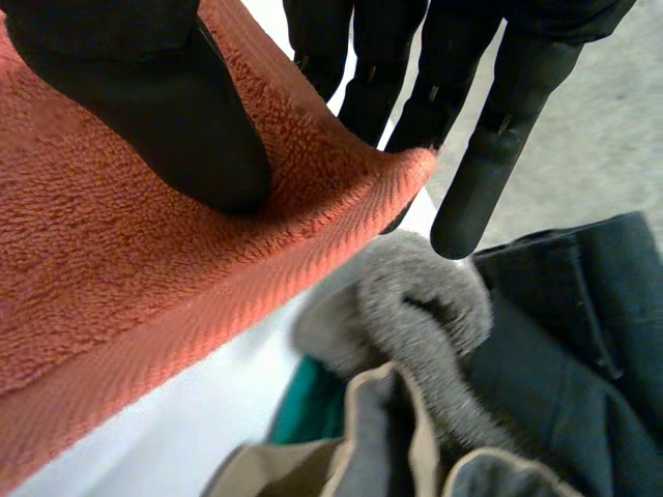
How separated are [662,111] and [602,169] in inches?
3.17

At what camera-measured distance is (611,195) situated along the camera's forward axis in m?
0.499

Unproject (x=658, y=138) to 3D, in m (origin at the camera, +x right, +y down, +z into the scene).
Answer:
(0.376, -0.122, 0.460)

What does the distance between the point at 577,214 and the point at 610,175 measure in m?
0.059

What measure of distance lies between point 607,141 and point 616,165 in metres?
0.031

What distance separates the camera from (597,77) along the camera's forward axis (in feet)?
1.520

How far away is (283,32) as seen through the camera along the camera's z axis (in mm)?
374

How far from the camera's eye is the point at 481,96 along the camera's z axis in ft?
1.696

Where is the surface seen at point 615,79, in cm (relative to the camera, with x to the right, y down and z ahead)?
(32.6, -18.8, 45.7)

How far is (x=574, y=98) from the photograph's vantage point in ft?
1.573

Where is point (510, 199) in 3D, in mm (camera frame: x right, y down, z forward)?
(246, -62, 550)

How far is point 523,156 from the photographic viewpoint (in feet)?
1.721

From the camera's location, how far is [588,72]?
0.465 meters

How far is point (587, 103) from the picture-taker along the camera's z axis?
476mm

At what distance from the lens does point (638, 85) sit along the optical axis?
45.1 centimetres
